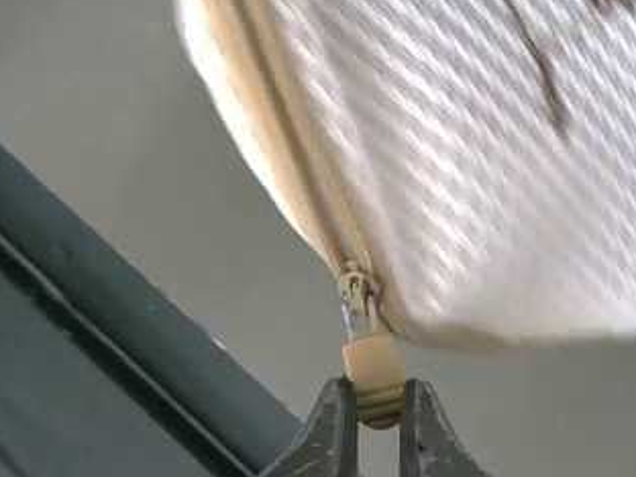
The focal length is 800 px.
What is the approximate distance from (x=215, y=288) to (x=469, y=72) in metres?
0.188

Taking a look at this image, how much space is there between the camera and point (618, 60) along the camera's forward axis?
5.75 inches

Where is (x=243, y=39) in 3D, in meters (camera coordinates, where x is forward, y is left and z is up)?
(0.138, 0.012, 0.033)

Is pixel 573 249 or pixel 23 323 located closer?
pixel 573 249

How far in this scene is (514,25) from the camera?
14.3 cm

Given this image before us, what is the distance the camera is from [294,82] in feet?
0.456

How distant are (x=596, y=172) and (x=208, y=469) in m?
0.218

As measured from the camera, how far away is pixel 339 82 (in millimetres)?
141

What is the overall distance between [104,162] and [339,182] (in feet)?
0.676

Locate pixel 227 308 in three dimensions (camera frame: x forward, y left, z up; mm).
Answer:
(311, 34, -27)

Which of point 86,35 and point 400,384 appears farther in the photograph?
point 86,35

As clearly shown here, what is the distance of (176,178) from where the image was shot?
1.039ft

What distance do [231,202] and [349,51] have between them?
0.174 metres

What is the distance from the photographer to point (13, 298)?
1.120 ft

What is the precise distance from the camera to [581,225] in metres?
0.150

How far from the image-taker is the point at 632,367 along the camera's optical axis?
0.262 metres

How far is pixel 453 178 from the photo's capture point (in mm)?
144

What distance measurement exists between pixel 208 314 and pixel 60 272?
0.074m

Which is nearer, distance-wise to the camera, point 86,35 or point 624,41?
point 624,41

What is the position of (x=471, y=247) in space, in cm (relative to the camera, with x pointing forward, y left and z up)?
(14.4, -2.8, -0.2)

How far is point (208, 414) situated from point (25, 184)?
0.122m
